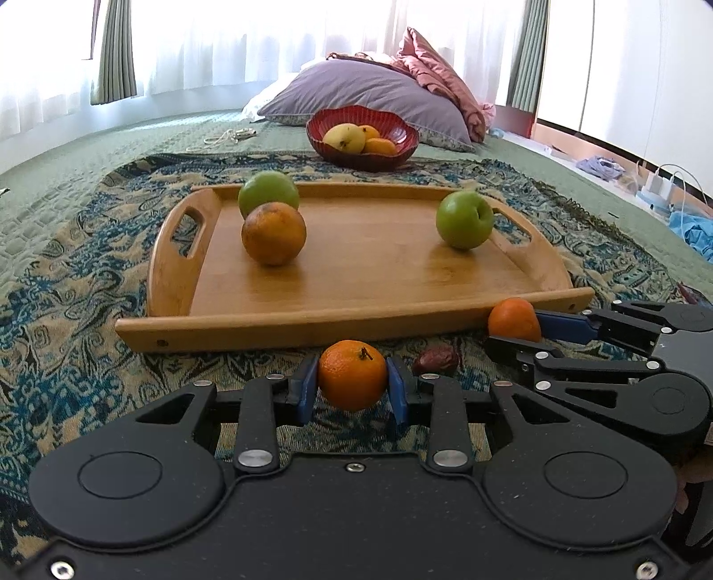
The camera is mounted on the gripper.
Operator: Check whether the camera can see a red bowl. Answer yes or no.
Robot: yes
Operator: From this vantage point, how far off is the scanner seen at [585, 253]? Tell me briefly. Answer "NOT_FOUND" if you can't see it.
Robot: NOT_FOUND
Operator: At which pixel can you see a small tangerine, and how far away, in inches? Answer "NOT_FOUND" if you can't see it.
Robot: [351, 374], 4.9 inches
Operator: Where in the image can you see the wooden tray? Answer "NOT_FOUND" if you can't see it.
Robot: [357, 286]
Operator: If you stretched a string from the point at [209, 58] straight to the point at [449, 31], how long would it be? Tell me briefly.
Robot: roughly 49.0 inches
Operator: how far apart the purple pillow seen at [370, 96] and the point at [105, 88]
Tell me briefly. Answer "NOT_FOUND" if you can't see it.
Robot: Around 50.1 inches.
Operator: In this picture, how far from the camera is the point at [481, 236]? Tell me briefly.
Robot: About 11.7 inches from the camera.
